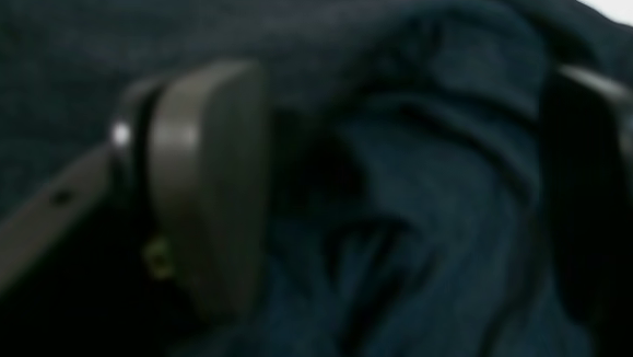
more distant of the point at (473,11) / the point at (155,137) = The point at (473,11).
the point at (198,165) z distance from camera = 78 mm.
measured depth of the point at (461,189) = 129 mm.
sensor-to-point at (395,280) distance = 128 mm.
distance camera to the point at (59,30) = 121 mm.
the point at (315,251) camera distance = 127 mm.
